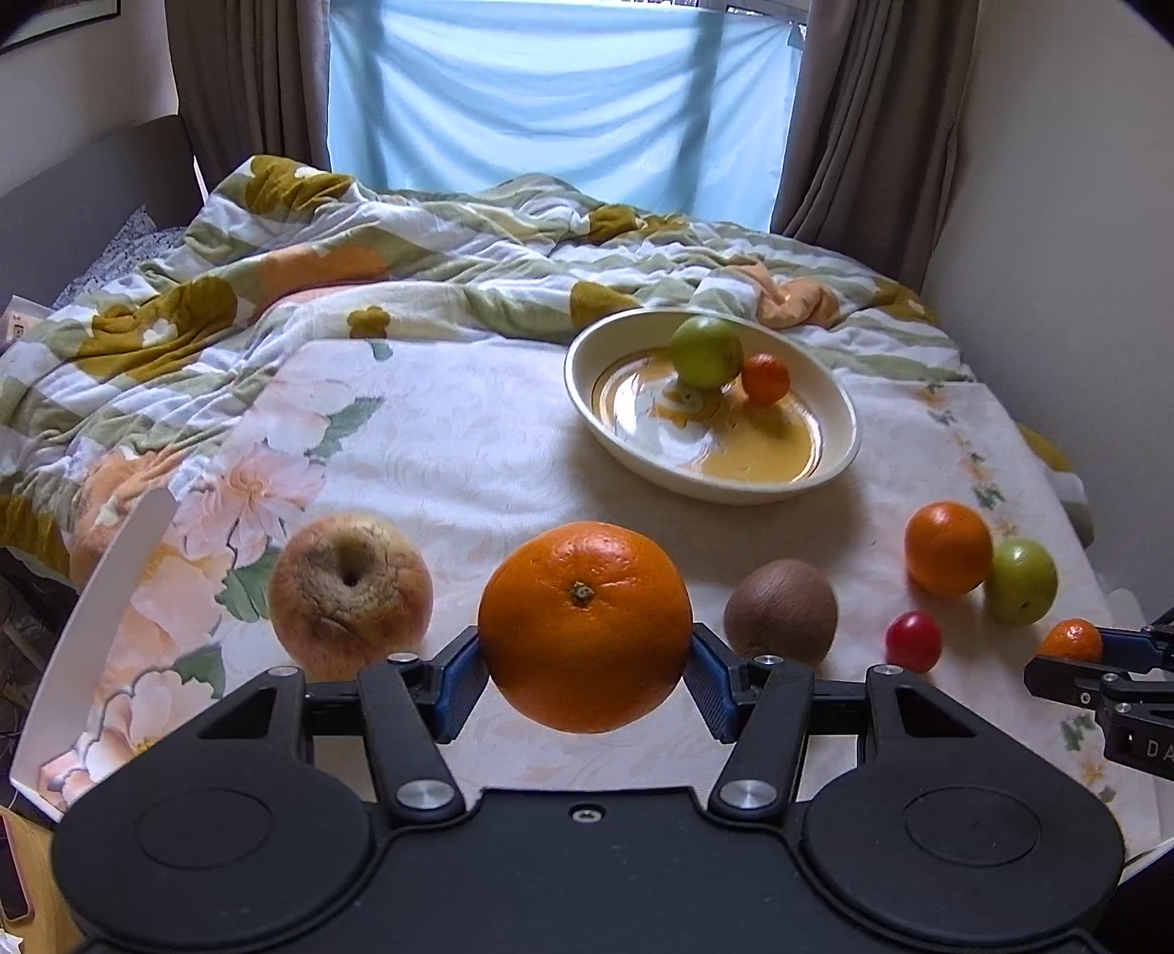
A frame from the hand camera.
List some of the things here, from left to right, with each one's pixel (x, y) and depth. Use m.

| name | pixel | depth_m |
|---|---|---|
| floral blanket | [203, 373] | 0.686 |
| floral blanket | [474, 450] | 0.325 |
| white oval dish | [604, 343] | 0.376 |
| blue curtain | [660, 108] | 1.170 |
| green fruit | [706, 353] | 0.349 |
| brown kiwi | [788, 608] | 0.222 |
| red cherry tomato | [913, 641] | 0.233 |
| green fruit | [1021, 586] | 0.244 |

